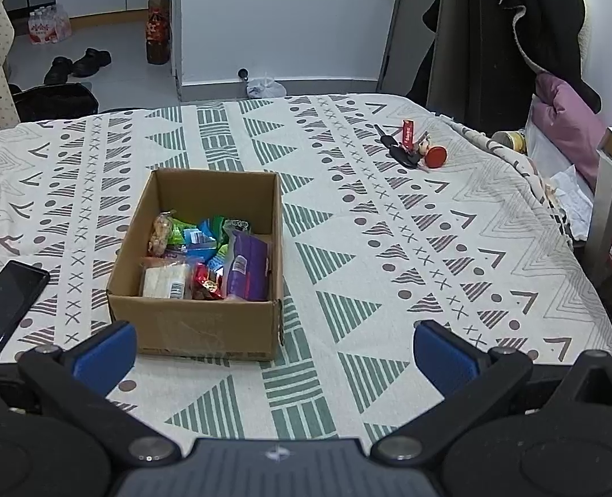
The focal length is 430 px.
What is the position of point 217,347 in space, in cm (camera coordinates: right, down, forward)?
(-8.4, 9.7, 39.8)

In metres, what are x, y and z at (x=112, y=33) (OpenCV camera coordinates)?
(-1.187, -1.326, 2.195)

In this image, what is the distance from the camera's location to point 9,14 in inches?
91.59

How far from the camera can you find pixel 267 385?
16.40 inches

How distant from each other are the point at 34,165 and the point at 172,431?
537 millimetres

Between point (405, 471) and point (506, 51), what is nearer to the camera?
point (405, 471)

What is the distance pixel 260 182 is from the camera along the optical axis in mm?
508

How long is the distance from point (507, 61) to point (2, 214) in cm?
106.2

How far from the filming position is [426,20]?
99.5 cm

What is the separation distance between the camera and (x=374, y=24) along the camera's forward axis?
1702mm

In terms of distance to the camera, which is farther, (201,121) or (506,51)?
(506,51)

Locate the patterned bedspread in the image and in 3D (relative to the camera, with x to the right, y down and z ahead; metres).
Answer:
[395,253], at (0.123, 0.007, 0.575)

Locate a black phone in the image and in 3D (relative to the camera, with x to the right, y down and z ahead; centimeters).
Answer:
(1, 307), at (-36.5, 7.8, 41.6)

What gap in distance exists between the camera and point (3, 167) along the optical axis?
601 millimetres

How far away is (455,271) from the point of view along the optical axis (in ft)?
1.828

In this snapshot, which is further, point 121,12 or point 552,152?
point 121,12

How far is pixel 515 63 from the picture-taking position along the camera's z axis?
854mm

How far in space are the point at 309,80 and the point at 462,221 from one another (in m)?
1.417

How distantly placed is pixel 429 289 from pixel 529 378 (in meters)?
0.463
